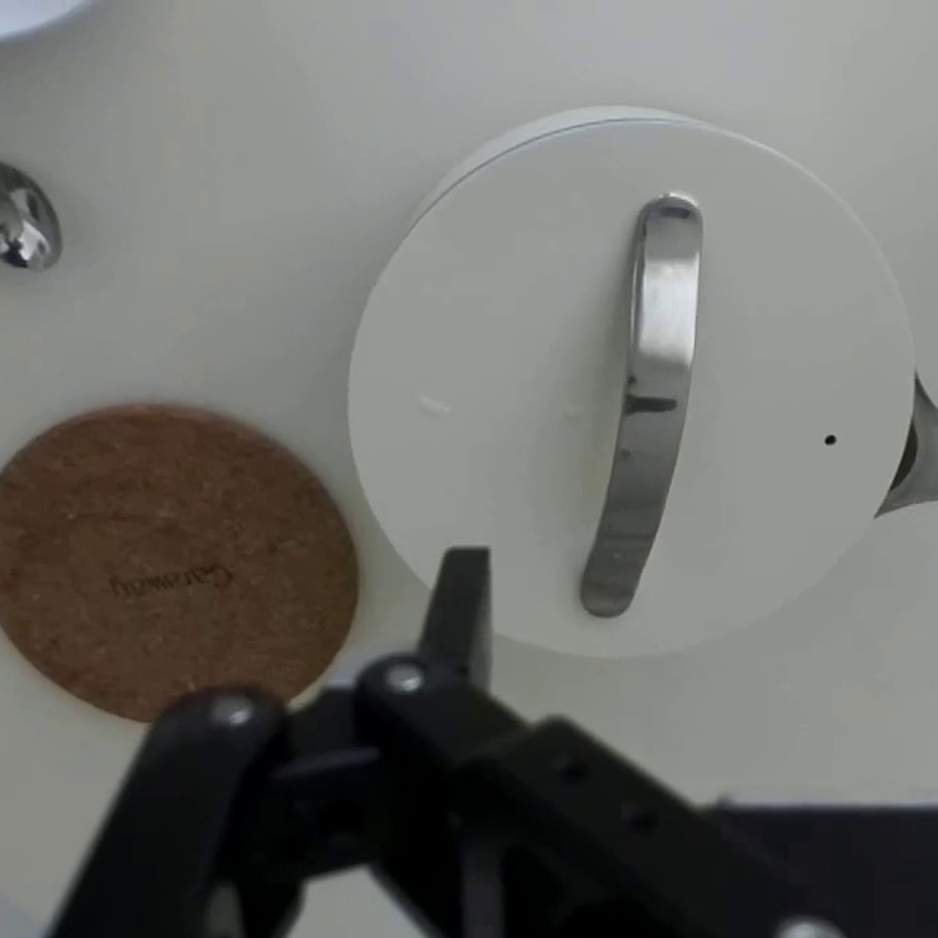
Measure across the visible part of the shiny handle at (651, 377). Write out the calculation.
True size ≈ 14.6 cm
Edge pixels: (615, 615), (680, 197)
Apparent size = √((680 − 615)² + (615 − 197)²) = 423 px
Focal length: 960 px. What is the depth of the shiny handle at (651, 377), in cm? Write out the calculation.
Depth = focal length × true size ÷ apparent size = 960 × 14.6 ÷ 423 = 33.1 cm
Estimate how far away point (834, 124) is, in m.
0.426
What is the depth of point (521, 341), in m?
0.321
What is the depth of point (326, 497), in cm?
47.7
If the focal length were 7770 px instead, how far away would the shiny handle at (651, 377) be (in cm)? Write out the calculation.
Depth = focal length × true size ÷ apparent size = 7770 × 14.6 ÷ 423 = 268.2 cm
